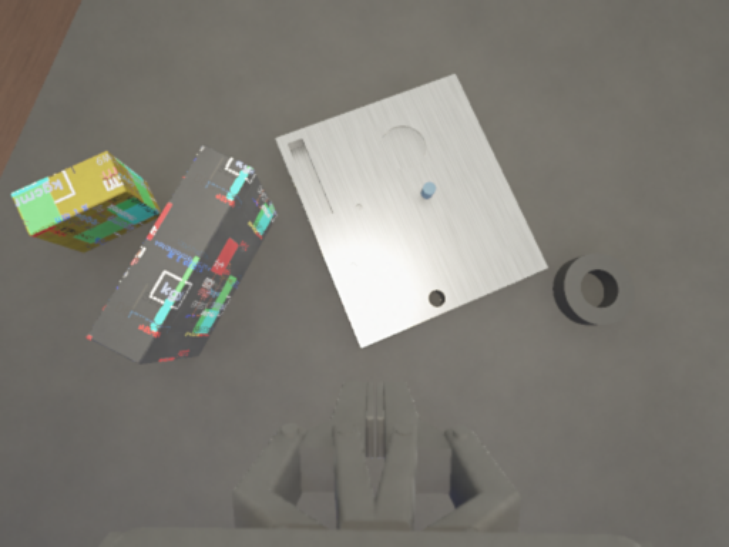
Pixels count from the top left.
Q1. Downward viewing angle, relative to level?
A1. 81 degrees

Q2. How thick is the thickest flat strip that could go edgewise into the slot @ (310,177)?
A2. 1.4 centimeters

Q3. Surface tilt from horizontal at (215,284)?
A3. 90 degrees

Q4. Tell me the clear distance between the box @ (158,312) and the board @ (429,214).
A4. 2.2 centimeters

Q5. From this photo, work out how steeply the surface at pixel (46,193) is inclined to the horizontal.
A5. 0 degrees

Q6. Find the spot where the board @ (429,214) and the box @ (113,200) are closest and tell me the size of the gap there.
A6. 11.1 centimeters

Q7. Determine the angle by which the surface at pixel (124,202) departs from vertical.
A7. 0 degrees

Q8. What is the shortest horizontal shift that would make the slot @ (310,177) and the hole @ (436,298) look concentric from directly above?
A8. 14.4 centimeters

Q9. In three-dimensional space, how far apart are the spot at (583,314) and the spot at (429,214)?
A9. 14.8 centimeters

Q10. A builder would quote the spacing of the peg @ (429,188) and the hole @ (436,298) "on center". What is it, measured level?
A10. 8.9 centimeters

